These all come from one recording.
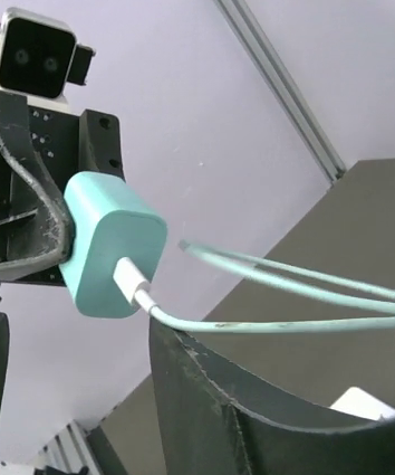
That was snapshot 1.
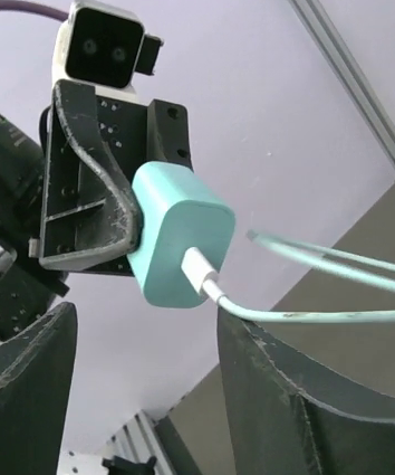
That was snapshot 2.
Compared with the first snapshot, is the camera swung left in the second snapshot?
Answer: yes
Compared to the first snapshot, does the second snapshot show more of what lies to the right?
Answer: no
